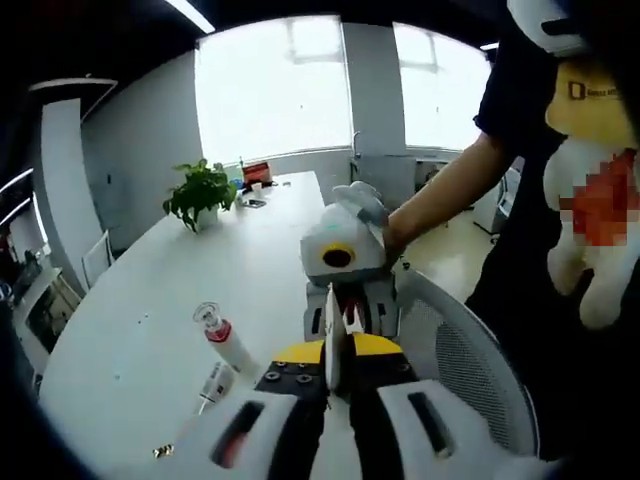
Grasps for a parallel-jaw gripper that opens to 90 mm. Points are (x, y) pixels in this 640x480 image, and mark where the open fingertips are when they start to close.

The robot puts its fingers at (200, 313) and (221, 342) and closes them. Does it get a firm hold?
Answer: Yes

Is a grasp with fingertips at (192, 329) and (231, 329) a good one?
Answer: Yes

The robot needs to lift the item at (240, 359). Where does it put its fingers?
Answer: [[197, 336], [231, 316]]

